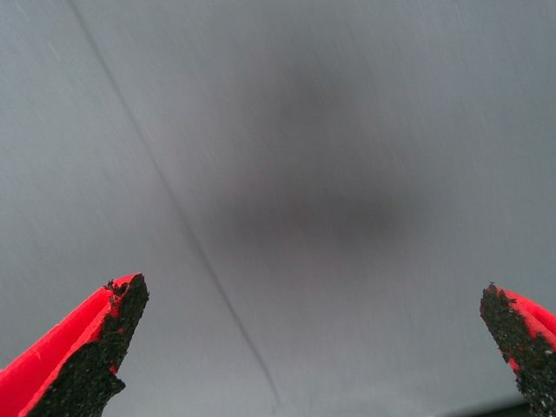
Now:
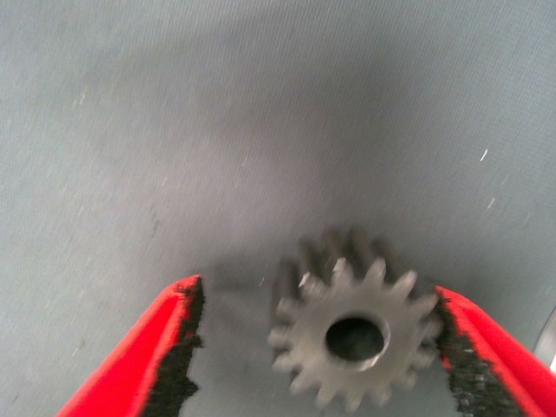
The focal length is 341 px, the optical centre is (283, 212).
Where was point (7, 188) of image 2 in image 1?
out of view
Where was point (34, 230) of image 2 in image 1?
out of view
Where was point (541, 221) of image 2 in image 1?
out of view
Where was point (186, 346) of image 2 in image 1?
on the gripper
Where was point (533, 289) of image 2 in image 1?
out of view
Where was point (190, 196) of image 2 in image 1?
out of view
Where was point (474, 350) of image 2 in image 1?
on the gripper
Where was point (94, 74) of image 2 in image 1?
out of view
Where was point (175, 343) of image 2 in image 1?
on the gripper
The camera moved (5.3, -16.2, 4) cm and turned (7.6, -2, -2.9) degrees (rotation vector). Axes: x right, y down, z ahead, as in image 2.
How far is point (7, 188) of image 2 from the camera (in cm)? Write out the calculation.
Same point in image 1: out of view, so can't triangulate
Depth ~ 9.8 cm
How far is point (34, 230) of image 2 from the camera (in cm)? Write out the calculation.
Same point in image 1: out of view, so can't triangulate
Depth ~ 10.1 cm
